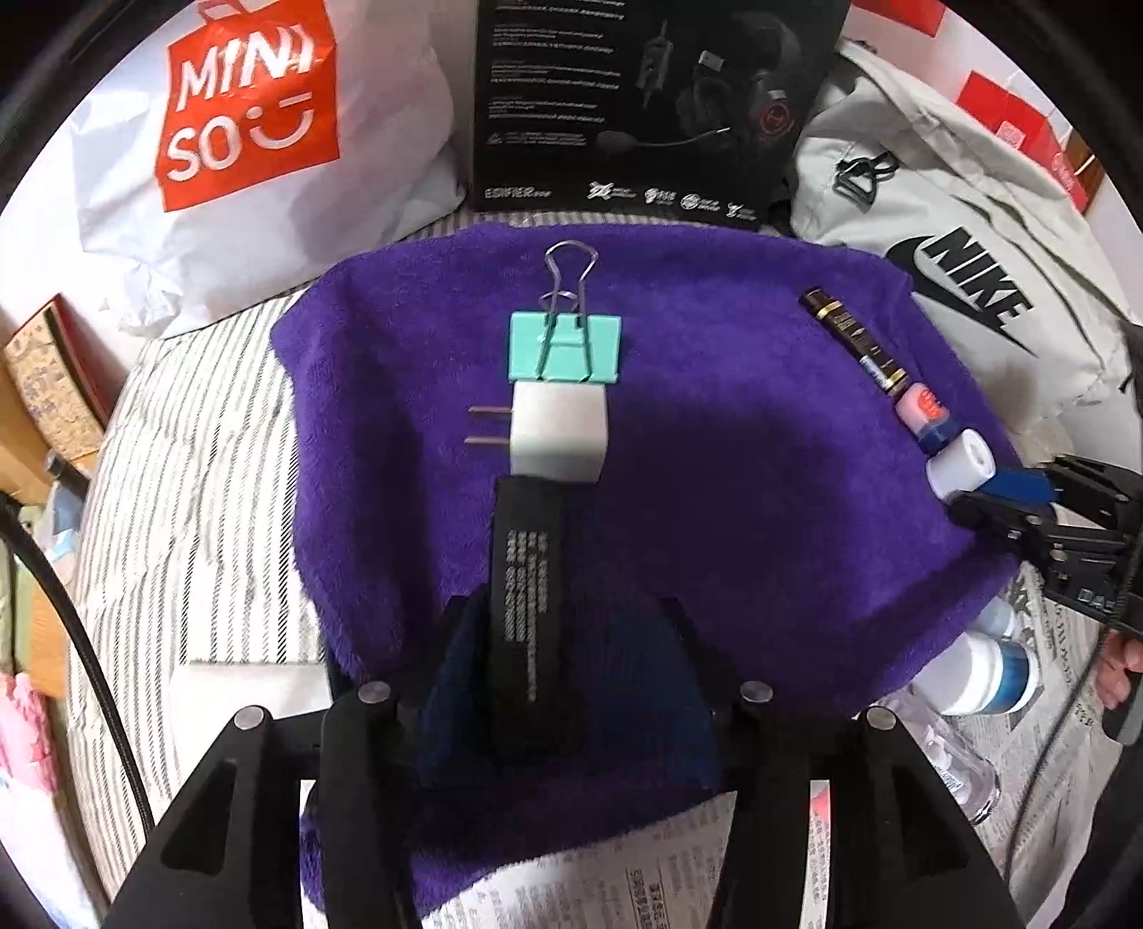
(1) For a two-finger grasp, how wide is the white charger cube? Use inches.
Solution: Looks like 1.1 in.
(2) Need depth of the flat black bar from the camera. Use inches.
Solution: 4.8 in from the camera.
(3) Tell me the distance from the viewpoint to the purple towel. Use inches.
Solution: 6.4 in, roughly.
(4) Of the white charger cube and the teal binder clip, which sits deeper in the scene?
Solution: The teal binder clip is further away.
